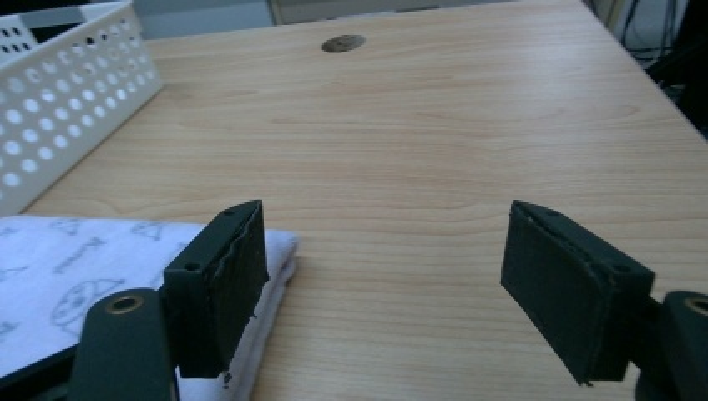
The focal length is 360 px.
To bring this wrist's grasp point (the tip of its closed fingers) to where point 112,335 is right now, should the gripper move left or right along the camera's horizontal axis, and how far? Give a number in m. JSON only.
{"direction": "left", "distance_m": 0.046}

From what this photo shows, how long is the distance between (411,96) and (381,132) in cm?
5.4

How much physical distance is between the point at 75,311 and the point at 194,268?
0.398ft

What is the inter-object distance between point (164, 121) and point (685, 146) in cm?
37.9

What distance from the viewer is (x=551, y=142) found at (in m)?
0.22

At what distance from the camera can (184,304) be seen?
0.218 ft

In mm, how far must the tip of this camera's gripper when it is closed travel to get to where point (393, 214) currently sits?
86

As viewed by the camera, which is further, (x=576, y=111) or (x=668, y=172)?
(x=576, y=111)

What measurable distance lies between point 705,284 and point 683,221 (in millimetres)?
35

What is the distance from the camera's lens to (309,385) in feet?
0.46

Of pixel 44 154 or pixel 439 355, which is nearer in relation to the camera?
pixel 439 355

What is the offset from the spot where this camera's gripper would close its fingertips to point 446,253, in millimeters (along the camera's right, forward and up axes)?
(36, 62, -19)

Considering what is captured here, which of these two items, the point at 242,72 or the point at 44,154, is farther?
the point at 242,72

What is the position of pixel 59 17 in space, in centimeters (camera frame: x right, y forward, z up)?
(-29.0, 35.6, 18.0)

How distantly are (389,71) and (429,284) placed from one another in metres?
0.23

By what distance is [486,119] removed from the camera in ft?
0.82

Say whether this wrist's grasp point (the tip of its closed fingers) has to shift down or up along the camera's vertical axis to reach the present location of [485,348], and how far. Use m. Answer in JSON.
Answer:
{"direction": "down", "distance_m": 0.050}

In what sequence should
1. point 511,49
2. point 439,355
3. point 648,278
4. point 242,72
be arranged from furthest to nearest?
point 242,72, point 511,49, point 439,355, point 648,278

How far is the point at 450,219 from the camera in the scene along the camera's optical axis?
18.9 centimetres

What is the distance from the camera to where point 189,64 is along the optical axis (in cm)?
42.7

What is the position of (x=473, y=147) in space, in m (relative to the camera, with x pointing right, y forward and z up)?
(0.076, 0.230, 0.033)

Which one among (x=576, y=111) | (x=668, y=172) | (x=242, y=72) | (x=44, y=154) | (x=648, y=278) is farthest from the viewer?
(x=242, y=72)

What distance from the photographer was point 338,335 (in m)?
0.15

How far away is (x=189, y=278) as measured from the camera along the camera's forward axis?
0.07 meters

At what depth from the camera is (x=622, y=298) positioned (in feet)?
0.21

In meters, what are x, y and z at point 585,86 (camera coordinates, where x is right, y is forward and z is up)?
(0.168, 0.261, 0.083)

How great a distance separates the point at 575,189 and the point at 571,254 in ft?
0.46
